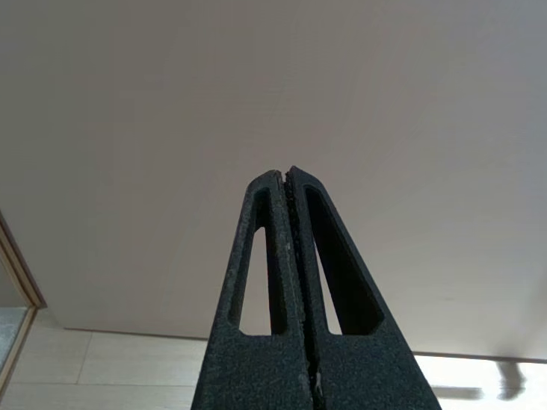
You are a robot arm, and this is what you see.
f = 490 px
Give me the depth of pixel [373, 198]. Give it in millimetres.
Approx. 694 millimetres
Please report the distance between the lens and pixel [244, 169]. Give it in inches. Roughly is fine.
Approx. 27 inches
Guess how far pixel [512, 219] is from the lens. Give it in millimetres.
Approx. 706 millimetres
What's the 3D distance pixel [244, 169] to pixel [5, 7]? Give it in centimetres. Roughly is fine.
Approx. 35 centimetres
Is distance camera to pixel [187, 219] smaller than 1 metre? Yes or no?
Yes
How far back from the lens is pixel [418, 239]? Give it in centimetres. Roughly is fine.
Approx. 74 centimetres
